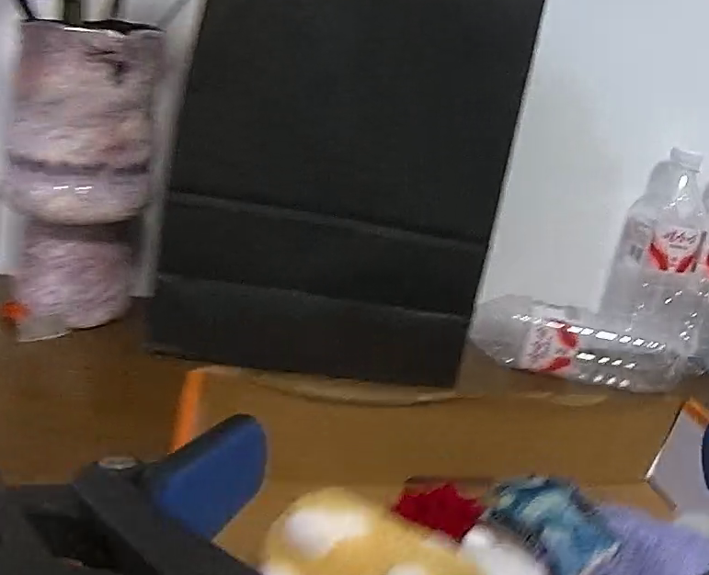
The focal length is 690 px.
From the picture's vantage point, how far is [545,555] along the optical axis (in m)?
0.31

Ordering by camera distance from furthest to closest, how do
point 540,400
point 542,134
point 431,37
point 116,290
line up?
point 542,134 → point 116,290 → point 431,37 → point 540,400

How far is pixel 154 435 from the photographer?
440 millimetres

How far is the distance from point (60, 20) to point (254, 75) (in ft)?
0.53

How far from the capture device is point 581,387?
0.60m

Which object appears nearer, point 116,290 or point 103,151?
point 103,151

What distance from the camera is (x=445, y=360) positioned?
1.874 ft

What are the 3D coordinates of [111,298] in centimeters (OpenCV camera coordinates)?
(-21.0, 1.1, 56.6)

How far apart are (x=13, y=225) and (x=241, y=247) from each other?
0.25m

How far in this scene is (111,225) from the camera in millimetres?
544

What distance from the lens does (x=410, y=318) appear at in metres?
0.56

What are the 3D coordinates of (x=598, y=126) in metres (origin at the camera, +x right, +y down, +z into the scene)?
(0.236, -0.159, 0.630)

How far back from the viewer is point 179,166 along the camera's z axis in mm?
505

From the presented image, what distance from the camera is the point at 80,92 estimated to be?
1.543ft

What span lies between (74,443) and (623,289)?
1.743ft

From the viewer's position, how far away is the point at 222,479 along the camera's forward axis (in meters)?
0.13

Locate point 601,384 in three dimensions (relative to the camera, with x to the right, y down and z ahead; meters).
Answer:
(0.229, 0.093, 0.611)

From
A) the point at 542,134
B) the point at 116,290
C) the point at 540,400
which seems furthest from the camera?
the point at 542,134

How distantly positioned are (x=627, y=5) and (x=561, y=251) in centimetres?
25.9

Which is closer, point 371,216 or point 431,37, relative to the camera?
point 431,37

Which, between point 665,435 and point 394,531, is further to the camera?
point 665,435

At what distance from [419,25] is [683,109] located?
0.32 metres

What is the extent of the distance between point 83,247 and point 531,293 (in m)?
0.44
